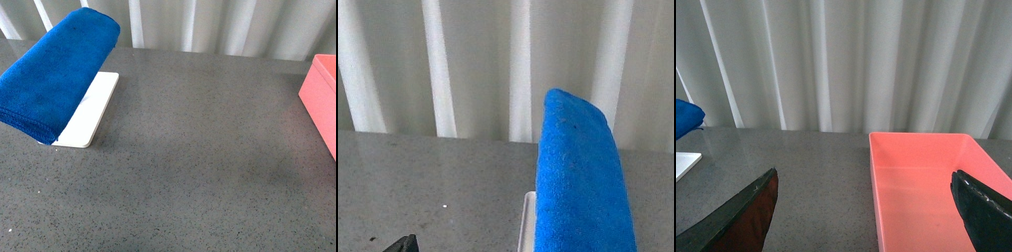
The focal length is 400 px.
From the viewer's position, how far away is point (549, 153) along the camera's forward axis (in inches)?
15.59

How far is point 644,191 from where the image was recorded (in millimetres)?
594

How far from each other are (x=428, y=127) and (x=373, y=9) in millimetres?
232

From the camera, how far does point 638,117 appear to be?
2.320 feet

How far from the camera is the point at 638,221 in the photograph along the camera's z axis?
1.734 ft

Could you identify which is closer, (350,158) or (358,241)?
(358,241)

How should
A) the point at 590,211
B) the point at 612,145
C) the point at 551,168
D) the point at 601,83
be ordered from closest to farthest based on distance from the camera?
the point at 590,211 → the point at 551,168 → the point at 612,145 → the point at 601,83

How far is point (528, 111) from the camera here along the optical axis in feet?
2.314

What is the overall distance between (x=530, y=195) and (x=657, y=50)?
0.316 m

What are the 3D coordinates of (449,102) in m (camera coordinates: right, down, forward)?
(-0.098, -0.040, 0.714)

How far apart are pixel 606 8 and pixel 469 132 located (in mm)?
324

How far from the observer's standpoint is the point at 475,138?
2.481 ft

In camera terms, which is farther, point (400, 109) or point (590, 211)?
point (400, 109)

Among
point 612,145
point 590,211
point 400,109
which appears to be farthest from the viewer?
point 400,109

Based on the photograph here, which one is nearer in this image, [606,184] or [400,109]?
[606,184]

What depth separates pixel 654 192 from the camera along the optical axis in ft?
1.940

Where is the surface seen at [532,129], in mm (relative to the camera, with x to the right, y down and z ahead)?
(49, 6, 722)

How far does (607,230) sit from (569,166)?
7.4cm

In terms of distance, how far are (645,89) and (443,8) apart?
35.5cm

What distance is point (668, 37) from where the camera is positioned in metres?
0.639

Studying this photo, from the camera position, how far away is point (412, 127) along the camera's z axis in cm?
81.0

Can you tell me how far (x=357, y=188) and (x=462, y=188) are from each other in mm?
158

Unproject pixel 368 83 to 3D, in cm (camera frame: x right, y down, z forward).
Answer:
(-23.7, -7.2, 72.4)
